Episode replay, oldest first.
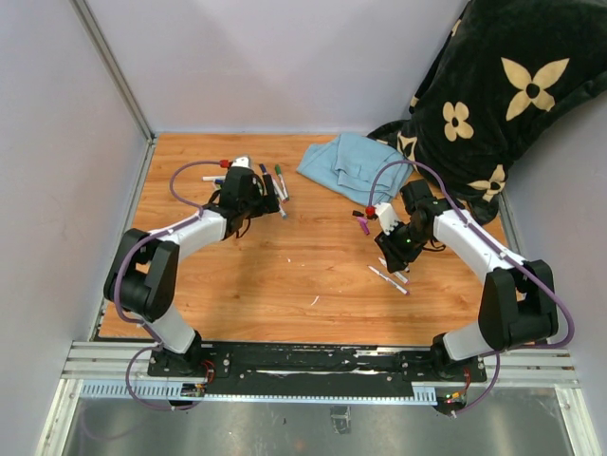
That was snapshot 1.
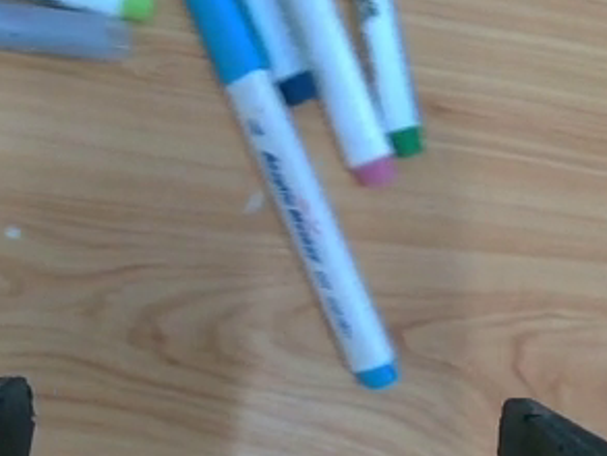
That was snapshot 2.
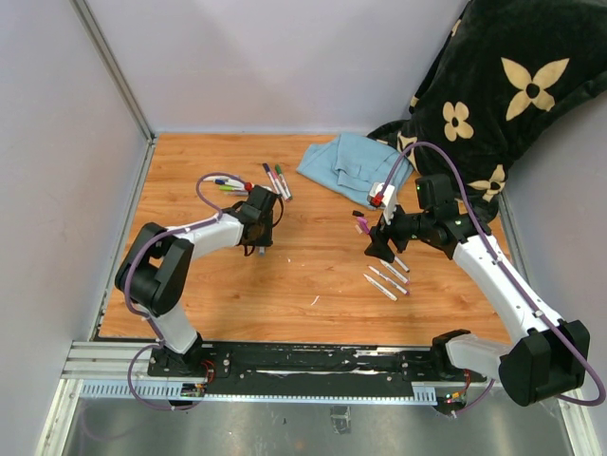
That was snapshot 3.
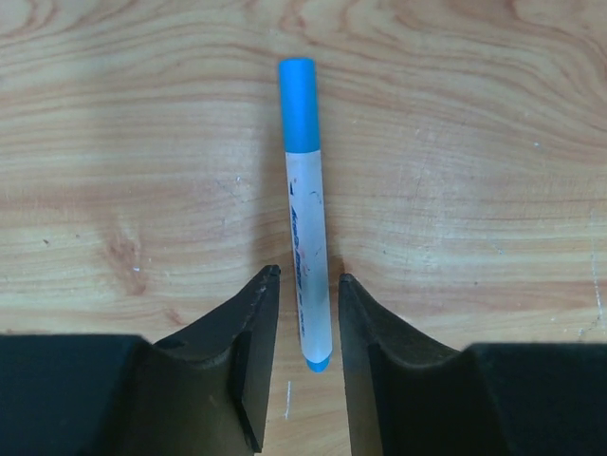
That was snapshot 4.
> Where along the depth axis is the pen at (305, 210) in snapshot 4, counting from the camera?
0.135 meters
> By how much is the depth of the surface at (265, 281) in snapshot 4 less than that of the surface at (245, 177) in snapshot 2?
0.099 meters
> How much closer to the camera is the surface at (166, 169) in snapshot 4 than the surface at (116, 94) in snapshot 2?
0.072 meters
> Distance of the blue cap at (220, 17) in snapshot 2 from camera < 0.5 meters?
yes
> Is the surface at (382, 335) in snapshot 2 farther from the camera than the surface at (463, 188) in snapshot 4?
yes
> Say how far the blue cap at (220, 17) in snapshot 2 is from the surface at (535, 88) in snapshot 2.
0.103 meters
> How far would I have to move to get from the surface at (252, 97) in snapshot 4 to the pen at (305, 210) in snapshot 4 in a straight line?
0.045 meters
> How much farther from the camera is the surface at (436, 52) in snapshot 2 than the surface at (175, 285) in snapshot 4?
0.090 meters
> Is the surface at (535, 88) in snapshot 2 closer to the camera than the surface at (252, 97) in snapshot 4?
no
